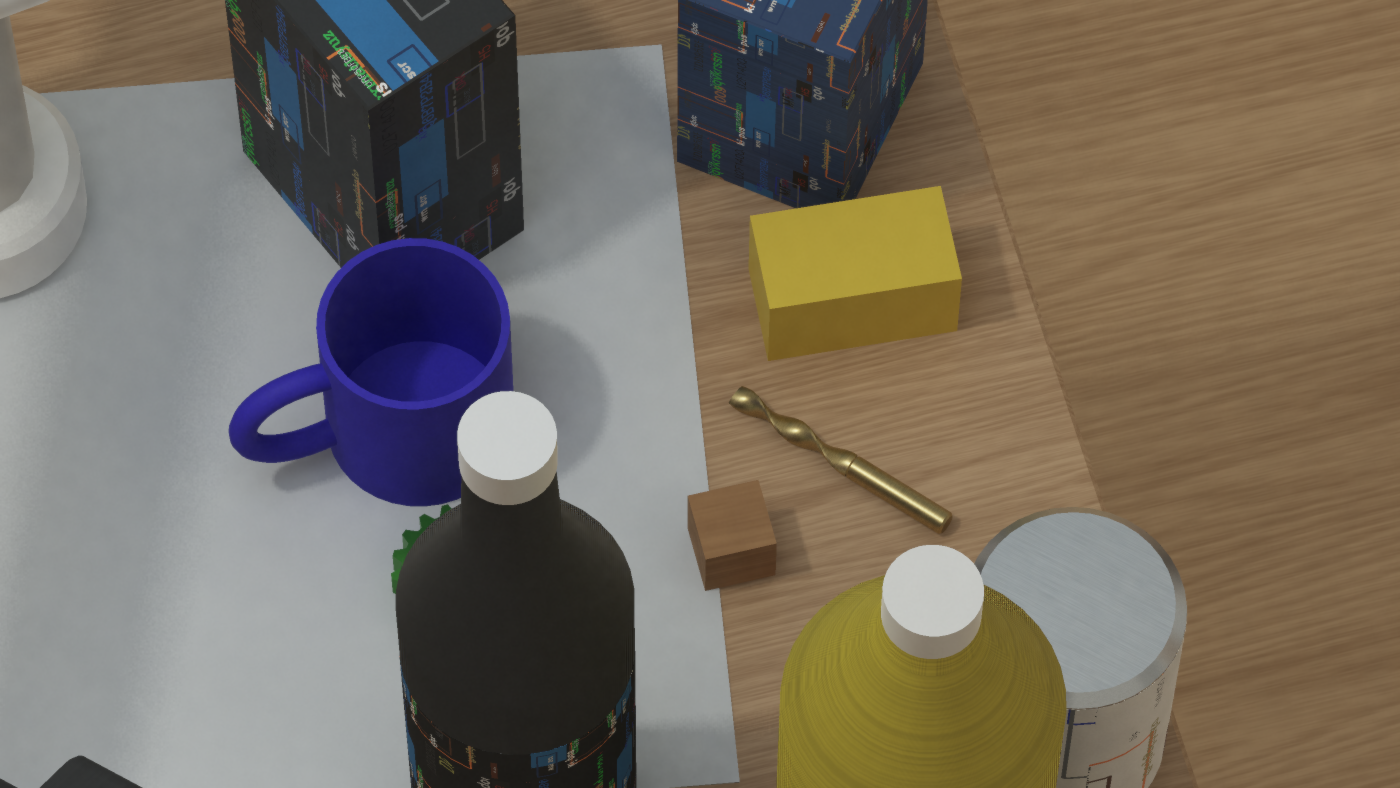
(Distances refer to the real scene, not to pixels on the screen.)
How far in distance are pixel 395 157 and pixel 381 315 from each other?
83 mm

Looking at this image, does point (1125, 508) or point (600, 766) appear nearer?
point (600, 766)

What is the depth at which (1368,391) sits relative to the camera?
311.5 cm

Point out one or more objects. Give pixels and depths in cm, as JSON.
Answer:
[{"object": "block", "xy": [731, 535], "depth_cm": 216.1}, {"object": "bottle", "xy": [516, 623], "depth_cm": 193.2}]

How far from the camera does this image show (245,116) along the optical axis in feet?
7.310

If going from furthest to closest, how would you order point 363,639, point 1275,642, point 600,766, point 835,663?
point 1275,642 > point 363,639 > point 600,766 > point 835,663

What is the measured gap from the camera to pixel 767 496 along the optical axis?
2198mm

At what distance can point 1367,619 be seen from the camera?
3057mm

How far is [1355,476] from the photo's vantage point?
10.148 feet

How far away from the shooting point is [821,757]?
1888 mm

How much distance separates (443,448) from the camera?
2.157m

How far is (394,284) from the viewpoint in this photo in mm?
2179

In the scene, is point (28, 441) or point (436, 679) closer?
point (436, 679)

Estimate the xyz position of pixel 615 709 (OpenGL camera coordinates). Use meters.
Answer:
(-0.027, -0.101, -1.997)

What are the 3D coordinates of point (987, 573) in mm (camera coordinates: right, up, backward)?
(95, -60, -2062)

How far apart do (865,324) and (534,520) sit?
1.120 feet

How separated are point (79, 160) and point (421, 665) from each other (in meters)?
0.339

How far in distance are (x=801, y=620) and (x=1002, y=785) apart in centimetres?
29.9
